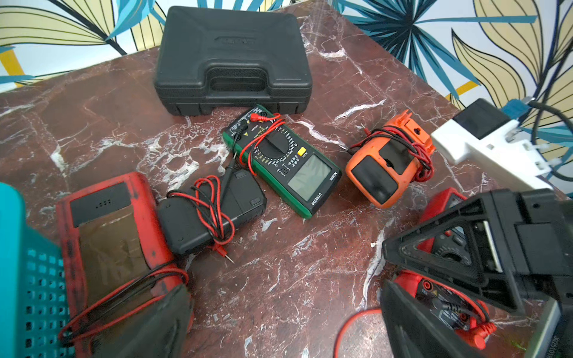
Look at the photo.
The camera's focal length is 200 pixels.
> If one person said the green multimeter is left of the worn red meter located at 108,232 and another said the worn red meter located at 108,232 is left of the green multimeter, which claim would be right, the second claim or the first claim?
the second claim
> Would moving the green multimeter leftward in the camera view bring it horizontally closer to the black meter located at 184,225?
yes
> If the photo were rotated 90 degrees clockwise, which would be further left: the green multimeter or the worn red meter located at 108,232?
the worn red meter
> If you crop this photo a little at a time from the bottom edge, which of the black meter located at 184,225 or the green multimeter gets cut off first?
the black meter
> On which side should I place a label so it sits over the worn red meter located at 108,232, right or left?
left
